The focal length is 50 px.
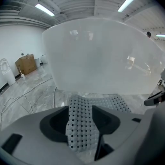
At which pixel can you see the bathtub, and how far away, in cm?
[103, 58], 28.5 cm

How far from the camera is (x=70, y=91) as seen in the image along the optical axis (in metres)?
0.484

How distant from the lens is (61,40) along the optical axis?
0.250m

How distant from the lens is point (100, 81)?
1.266 ft

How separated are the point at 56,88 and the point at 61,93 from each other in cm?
11.7

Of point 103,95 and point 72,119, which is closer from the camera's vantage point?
point 72,119

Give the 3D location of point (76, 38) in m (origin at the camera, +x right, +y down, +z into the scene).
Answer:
(-0.033, -0.275, 0.236)

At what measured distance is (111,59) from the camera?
281mm

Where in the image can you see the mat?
[80,129]

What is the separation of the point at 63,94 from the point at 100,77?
37.5 centimetres

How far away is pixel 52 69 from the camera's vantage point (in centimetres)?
38.3

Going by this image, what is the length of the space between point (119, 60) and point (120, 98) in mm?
324

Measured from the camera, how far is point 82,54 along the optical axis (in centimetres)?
29.2

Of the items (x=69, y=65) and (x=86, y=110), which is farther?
(x=69, y=65)

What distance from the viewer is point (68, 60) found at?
32.5 centimetres

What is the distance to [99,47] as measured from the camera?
0.254 metres

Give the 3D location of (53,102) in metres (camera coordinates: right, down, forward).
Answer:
(-0.254, 0.179, 0.372)

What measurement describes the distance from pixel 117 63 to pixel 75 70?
31.9cm

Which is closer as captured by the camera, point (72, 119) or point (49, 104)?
point (72, 119)
